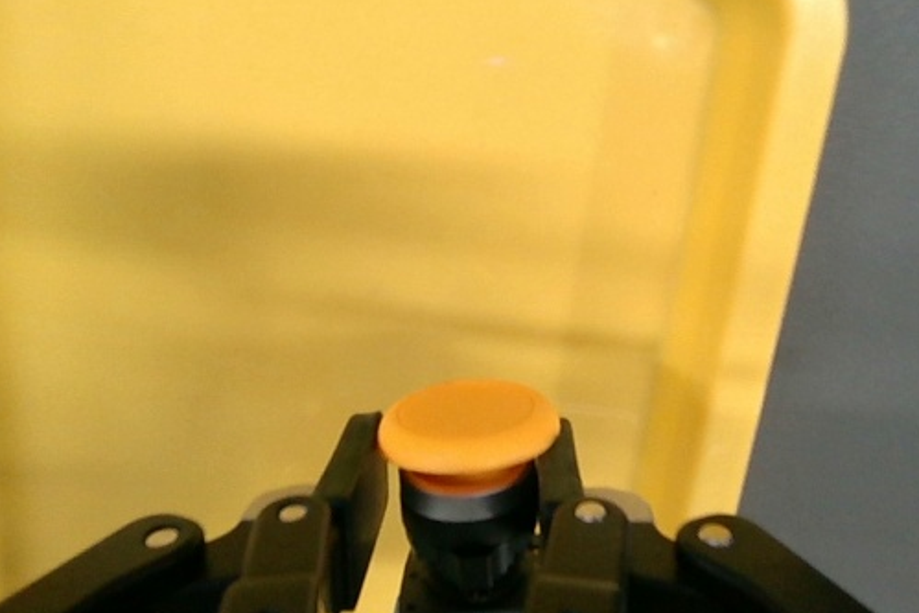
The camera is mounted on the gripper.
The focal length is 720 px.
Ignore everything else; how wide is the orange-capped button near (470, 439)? That'd be about 3.6 cm.
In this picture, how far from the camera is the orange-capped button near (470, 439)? It's 13.6 cm away.
